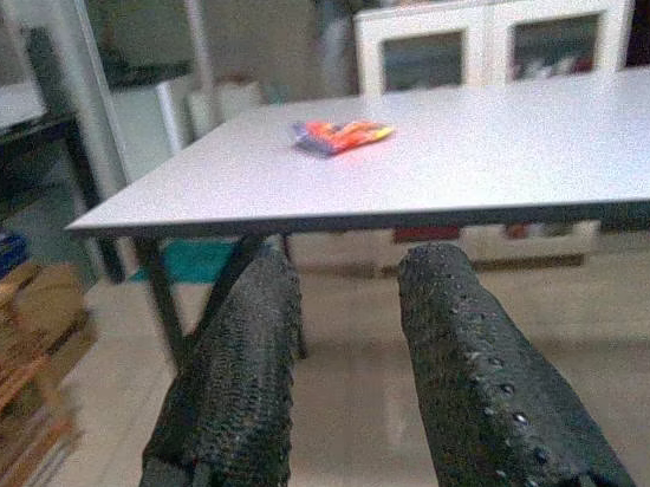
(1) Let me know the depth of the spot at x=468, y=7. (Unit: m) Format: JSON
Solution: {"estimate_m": 1.20}
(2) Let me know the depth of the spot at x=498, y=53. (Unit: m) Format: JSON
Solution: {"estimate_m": 1.24}
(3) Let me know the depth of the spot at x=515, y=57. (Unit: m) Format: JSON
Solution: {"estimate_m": 1.28}
